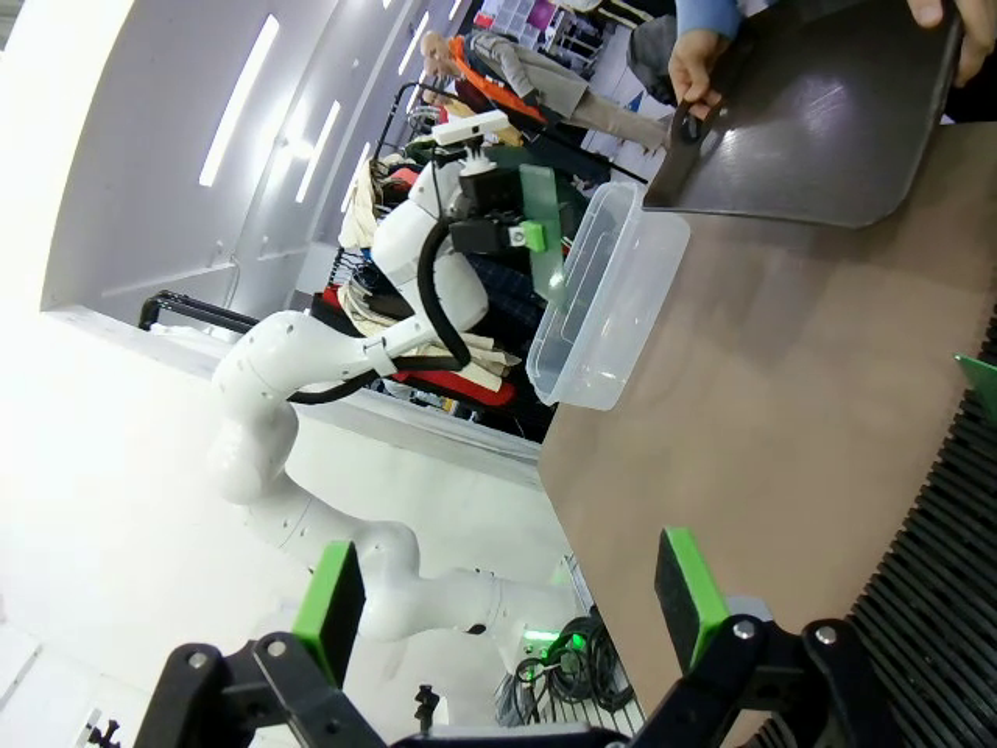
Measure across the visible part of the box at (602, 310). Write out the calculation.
Physical size ≈ 27.3 cm
Edge pixels: (565, 402), (644, 210)
Apparent size = √((644 − 565)² + (402 − 210)²) = 208 px
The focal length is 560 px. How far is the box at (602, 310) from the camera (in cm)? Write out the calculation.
Depth = focal length × physical size ÷ apparent size = 560 × 27.3 ÷ 208 = 73.5 cm
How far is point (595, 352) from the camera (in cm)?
73.2
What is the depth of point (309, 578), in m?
2.084
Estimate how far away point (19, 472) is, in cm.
183.6
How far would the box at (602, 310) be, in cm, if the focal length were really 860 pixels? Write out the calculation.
Depth = focal length × physical size ÷ apparent size = 860 × 27.3 ÷ 208 = 112.9 cm
